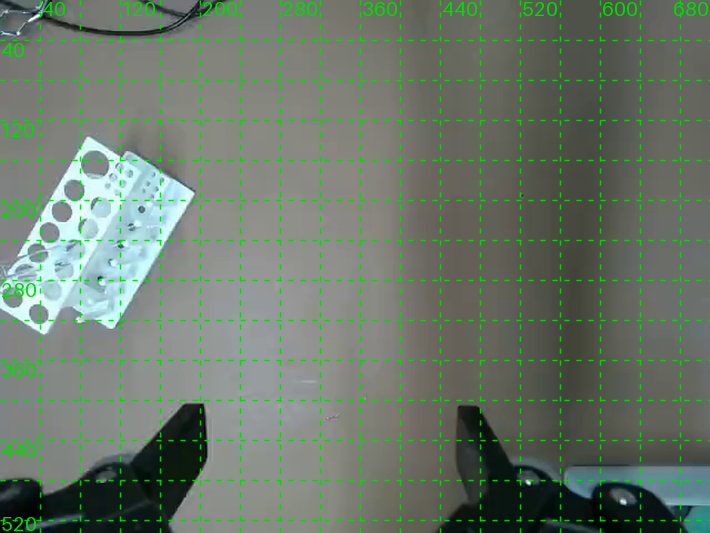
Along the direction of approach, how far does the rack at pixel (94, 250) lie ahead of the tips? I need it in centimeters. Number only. 32.5
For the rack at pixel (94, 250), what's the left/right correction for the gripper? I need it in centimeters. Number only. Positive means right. -29.1
